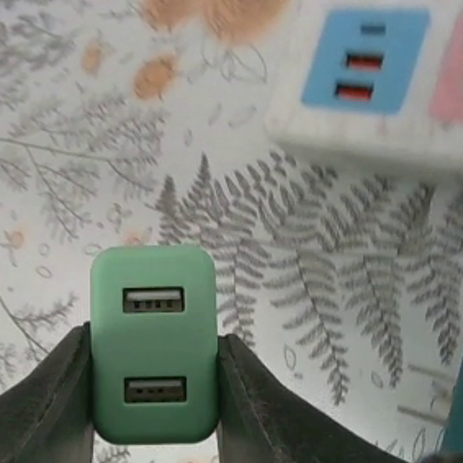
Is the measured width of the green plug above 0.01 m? Yes.
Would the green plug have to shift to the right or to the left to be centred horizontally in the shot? Right.
